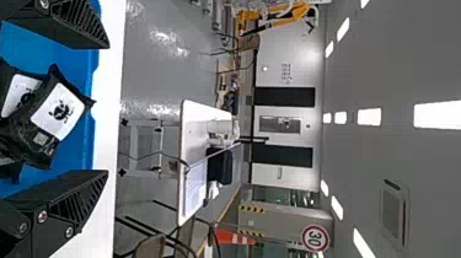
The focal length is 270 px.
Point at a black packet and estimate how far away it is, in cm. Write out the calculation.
Position in the image: (38, 125)
Edge pixels: (12, 157), (76, 89)
Span in the image = √((76 - 12)² + (157 - 89)²) = 93 px
True span ≈ 12.2 cm
Distance from the camera = focal length × true span / span in the image = 270 × 12.2 / 93 = 35.4 cm
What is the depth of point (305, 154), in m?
8.348
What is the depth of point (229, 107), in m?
5.330
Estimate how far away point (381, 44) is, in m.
4.327
